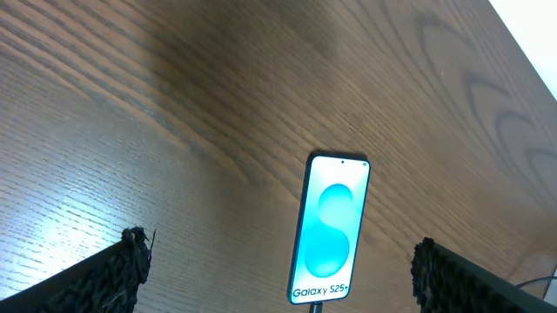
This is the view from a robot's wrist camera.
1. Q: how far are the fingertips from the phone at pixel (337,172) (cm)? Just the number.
20.3
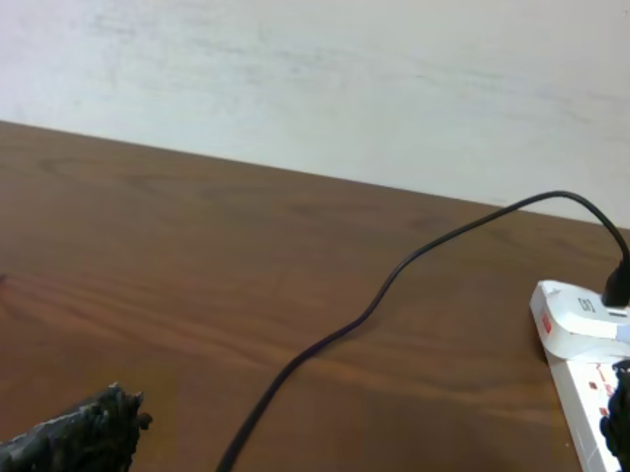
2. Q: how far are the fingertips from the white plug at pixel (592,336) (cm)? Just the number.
27.1
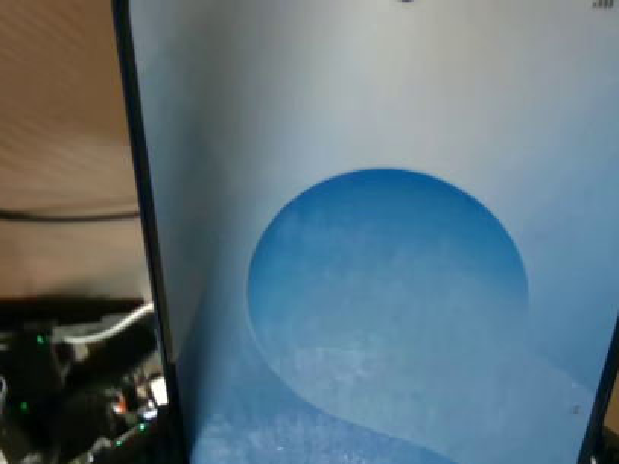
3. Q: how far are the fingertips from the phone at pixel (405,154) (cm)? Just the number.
5.7
